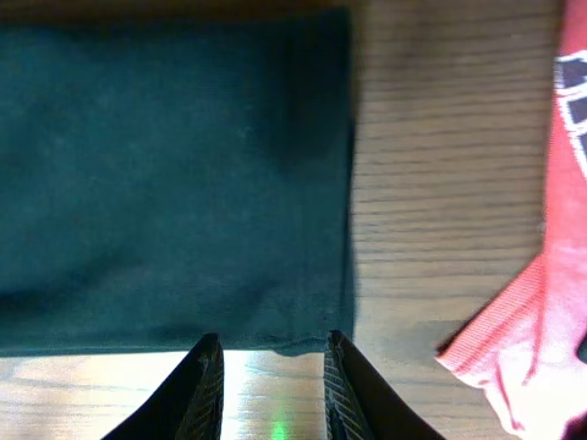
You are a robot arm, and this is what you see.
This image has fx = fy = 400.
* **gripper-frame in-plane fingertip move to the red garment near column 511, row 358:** 0.123 m to the right, 0.080 m down.
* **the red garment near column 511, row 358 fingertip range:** 0.169 m.
